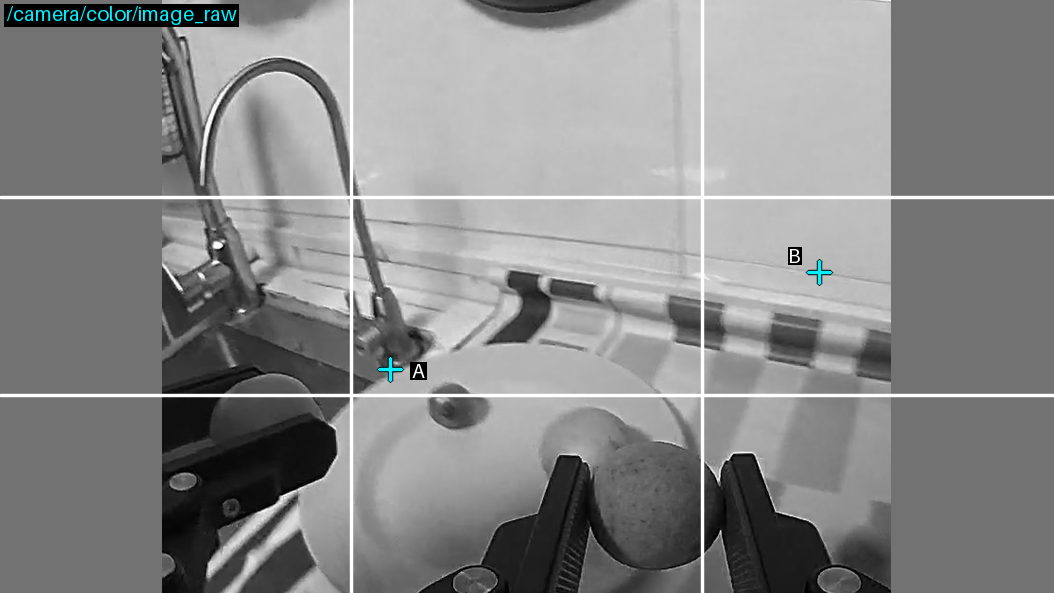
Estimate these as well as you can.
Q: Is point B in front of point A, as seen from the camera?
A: Yes
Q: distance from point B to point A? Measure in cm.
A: 34.0 cm
